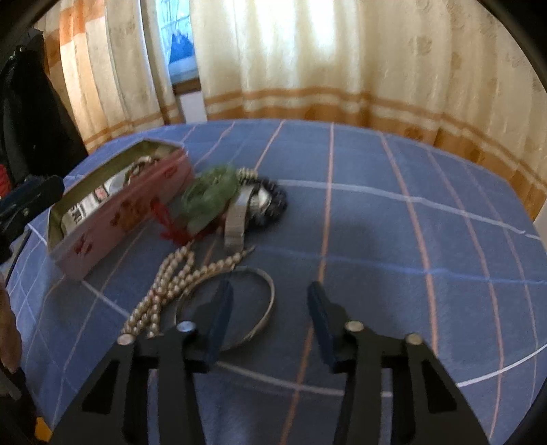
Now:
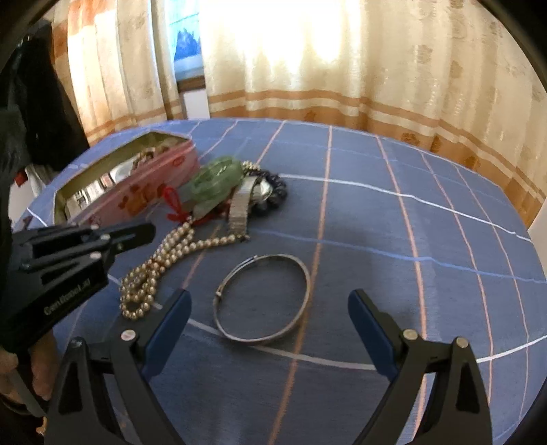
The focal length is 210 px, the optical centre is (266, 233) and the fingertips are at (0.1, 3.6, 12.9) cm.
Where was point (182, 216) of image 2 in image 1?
[175, 234]
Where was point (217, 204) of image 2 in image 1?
[212, 219]
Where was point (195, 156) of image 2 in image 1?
[188, 165]
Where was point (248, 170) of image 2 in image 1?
[244, 179]
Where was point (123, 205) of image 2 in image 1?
[115, 222]
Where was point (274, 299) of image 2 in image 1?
[276, 326]
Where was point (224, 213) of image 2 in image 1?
[220, 228]
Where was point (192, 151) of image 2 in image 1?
[185, 160]
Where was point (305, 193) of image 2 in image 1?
[306, 201]
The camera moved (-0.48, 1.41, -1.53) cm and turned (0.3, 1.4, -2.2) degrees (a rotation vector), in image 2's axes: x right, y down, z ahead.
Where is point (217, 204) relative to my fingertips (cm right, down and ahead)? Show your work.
Same point in image 1: (212, 219)
Lens distortion: small
Corrected for the turn = (212, 219) rotated by (-0.3, -1.4, 2.2) degrees = (207, 218)
Disparity in y = 218 - 204 = 14 px
Pixels from centre = 218 - 233 = -15 px
Depth = (focal length × move down - pixels from centre × move ahead) / disparity = (210 × 1.41 - (-15) × (-1.53)) / 14 = (296.1 - 22.95) / 14 = 273.15 / 14 = 19.5 cm
Right of the camera ≈ -4.7 cm
Down from the camera ≈ -2.8 cm
Offset = (right, down, depth) - fingertips = (-4.7, -2.8, 19.5) - (0.1, 3.6, 12.9) = (-4.8, -6.4, 6.6) cm
Between the fingers? no
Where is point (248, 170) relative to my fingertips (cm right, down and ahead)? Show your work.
Same point in image 1: (244, 179)
Lens distortion: small
Corrected for the turn = (244, 179) rotated by (-0.3, -1.4, 2.2) degrees = (241, 179)
Disparity in y = 179 - 170 = 9 px, too small to triangulate
Depth by eye ≈ 22.3 cm
Right of the camera ≈ -2.1 cm
Down from the camera ≈ -6.9 cm
Offset = (right, down, depth) - fingertips = (-2.1, -6.9, 22.3) - (0.1, 3.6, 12.9) = (-2.2, -10.5, 9.4) cm
Between the fingers? no
